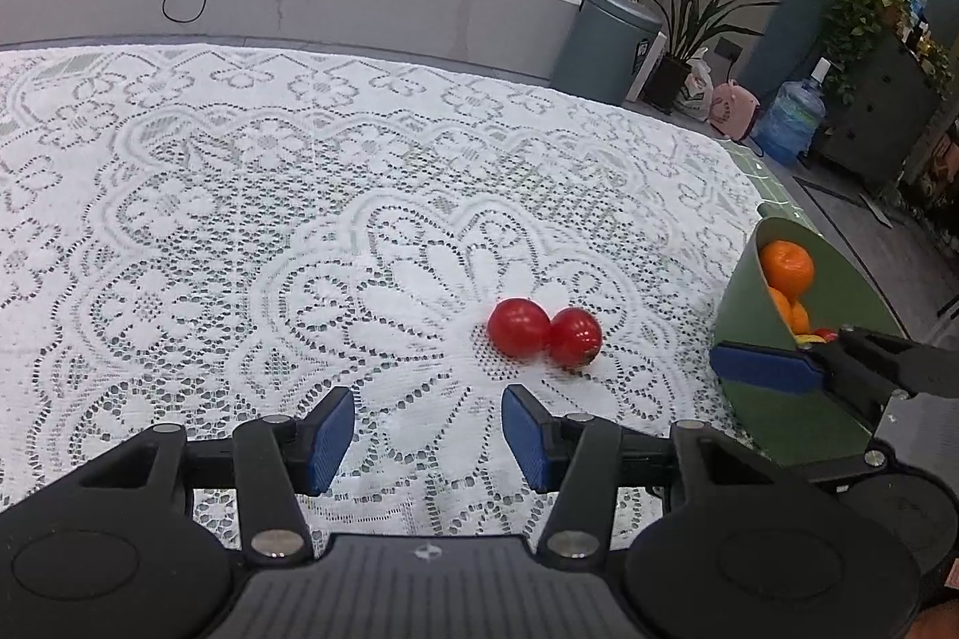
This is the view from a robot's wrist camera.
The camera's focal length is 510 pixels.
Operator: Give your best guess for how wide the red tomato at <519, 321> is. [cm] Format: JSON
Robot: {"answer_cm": 3.2}
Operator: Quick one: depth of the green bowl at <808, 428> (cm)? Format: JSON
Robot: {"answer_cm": 20.5}
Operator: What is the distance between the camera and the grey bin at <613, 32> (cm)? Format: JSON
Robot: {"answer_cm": 128.5}
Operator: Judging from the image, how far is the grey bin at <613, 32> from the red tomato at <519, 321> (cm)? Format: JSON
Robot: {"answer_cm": 137.2}
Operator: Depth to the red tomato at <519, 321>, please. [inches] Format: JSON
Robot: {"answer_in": 9.8}
